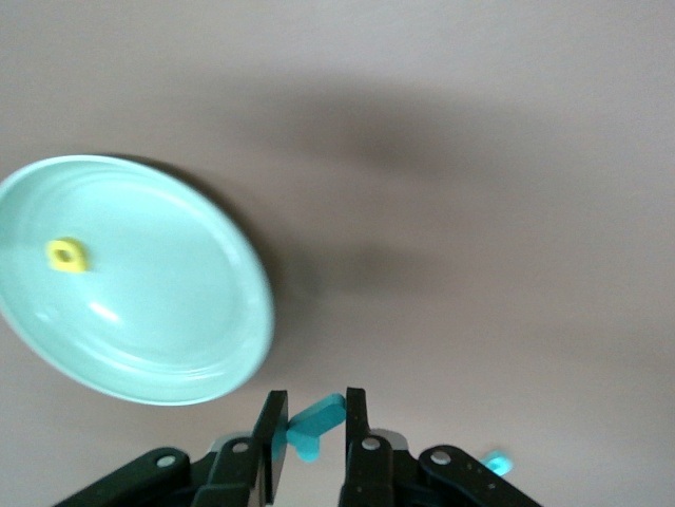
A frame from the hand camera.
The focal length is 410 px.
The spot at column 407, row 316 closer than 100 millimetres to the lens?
no
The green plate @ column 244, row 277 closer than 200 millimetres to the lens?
no
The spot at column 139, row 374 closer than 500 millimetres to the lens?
yes
